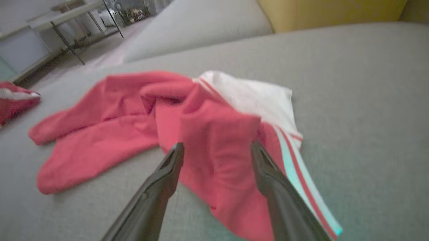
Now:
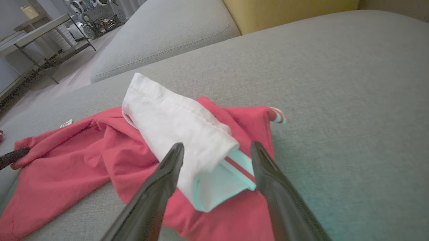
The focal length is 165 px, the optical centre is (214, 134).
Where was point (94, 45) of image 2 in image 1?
[122, 32]
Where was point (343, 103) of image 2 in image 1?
[387, 101]
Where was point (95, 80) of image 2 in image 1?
[128, 61]
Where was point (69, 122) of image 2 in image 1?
hidden
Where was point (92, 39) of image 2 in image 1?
[120, 27]
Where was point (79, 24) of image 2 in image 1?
[111, 11]
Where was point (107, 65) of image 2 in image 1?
[142, 49]
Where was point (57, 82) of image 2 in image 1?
[83, 63]
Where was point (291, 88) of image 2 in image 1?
[335, 82]
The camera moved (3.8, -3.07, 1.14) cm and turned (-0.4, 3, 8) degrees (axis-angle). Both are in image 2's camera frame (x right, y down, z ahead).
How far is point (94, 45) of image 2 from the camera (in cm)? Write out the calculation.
In image 1: (122, 32)
Lens distortion: small
With the camera's turn undone = (122, 32) rotated by (0.4, -3, -8) degrees = (96, 42)
Shift in y = 42 − 45 = -3 px, too small to triangulate
Depth by eye ≈ 234.2 cm
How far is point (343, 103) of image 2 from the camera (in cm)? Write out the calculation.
In image 1: (387, 101)
Lens distortion: too large to triangulate
Depth by eye ≈ 17.2 cm
